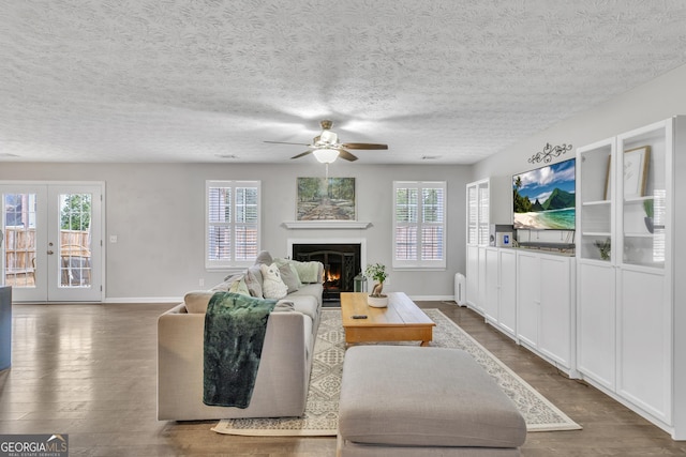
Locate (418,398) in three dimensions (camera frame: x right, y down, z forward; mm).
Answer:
(361, 814, 1595)

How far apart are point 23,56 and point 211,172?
3.74 meters

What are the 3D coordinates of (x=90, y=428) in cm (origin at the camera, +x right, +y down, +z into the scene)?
(-171, 135, 225)

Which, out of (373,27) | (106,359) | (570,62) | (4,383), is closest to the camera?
(373,27)

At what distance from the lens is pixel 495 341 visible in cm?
391

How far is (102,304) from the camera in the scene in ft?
19.0

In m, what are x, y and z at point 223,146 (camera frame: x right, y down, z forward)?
(-1.68, -1.16, 4.68)

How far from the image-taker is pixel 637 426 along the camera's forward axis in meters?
2.27

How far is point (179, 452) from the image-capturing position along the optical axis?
203cm

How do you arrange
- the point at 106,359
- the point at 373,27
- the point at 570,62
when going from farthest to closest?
1. the point at 106,359
2. the point at 570,62
3. the point at 373,27

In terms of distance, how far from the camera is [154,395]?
2713 millimetres

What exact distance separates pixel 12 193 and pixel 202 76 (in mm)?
5726

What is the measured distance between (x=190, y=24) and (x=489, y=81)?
2.14 meters

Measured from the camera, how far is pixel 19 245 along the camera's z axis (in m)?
5.79

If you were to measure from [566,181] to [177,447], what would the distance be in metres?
3.98

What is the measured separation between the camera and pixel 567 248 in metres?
3.50

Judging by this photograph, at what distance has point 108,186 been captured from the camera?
5.89 meters

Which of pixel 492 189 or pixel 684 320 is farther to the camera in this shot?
pixel 492 189

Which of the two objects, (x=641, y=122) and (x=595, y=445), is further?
(x=641, y=122)

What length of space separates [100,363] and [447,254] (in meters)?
5.22

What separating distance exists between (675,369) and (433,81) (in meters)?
2.53

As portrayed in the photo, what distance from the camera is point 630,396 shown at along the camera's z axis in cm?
241

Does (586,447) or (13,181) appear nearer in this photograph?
(586,447)
